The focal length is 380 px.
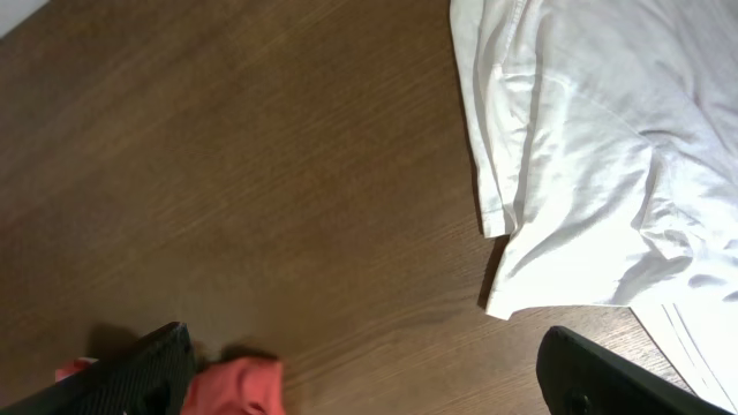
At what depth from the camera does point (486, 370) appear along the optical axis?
0.325 meters

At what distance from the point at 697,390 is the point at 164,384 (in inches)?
15.78

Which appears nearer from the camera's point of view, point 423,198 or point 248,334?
point 423,198

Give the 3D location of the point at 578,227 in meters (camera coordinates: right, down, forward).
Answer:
(0.168, 0.017, 0.294)

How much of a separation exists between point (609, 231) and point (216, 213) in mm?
332

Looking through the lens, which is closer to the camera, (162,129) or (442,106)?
(442,106)

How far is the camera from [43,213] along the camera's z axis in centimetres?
36.6

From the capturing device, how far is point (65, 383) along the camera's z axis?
2.45 inches

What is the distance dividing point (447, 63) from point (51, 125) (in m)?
0.373

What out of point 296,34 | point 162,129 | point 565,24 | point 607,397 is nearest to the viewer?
point 607,397

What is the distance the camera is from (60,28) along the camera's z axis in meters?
0.343

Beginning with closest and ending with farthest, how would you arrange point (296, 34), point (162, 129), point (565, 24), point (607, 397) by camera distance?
point (607, 397)
point (565, 24)
point (296, 34)
point (162, 129)

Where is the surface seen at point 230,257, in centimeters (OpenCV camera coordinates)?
(-12.5, 4.8, 34.5)

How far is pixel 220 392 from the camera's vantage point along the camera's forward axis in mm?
360

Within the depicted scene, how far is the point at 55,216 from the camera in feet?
1.196

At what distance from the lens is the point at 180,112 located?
0.336 m

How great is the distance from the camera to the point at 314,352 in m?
0.344

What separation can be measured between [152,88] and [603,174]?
0.390 meters

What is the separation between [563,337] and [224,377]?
0.354 metres

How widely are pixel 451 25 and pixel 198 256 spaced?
299 millimetres

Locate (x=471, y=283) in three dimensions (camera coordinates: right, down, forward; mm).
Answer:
(90, 66, 319)

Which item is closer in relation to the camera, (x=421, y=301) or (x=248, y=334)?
(x=421, y=301)

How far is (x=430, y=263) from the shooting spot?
12.67 inches
